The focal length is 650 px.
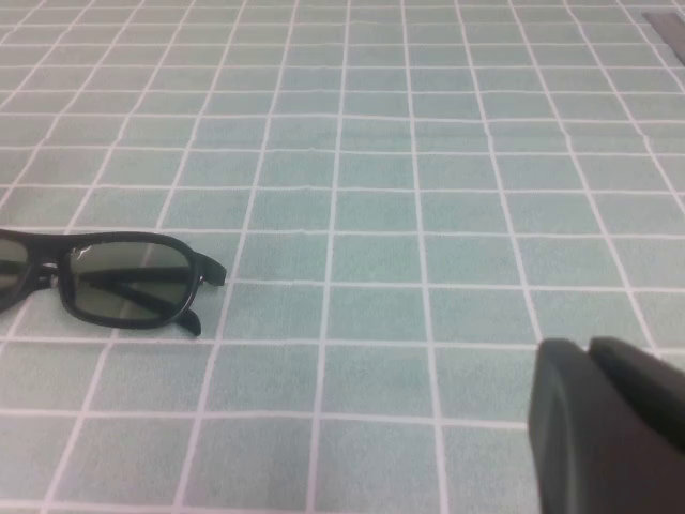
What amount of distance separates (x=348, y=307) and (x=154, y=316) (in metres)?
0.097

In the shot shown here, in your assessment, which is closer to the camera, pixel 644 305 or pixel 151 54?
pixel 644 305

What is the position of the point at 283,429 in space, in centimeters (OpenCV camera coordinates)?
(-2.4, 6.8, 27.7)

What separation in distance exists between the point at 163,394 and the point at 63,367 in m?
0.052

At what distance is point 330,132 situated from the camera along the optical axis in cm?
45.8

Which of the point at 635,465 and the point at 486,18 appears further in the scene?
the point at 486,18

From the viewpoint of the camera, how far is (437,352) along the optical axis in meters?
0.307

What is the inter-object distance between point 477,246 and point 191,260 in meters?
0.157

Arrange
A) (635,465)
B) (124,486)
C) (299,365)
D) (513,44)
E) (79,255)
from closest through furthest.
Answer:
(635,465), (124,486), (299,365), (79,255), (513,44)

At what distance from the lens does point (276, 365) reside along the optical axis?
302mm

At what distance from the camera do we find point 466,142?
0.444 m

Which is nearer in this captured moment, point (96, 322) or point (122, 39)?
point (96, 322)

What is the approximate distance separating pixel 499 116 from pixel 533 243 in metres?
0.143

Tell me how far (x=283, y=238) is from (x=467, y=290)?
0.357ft

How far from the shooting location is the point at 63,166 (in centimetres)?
43.2

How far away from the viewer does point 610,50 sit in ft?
1.786

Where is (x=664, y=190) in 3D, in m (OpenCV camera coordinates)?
(0.197, -0.049, 0.399)

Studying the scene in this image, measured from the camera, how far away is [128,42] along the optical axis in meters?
0.580

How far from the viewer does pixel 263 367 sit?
0.302m

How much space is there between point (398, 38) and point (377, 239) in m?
0.278

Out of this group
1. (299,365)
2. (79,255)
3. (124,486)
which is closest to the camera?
(124,486)

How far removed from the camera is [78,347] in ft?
1.029

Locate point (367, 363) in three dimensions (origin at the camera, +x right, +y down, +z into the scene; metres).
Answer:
(0.013, 0.043, 0.303)
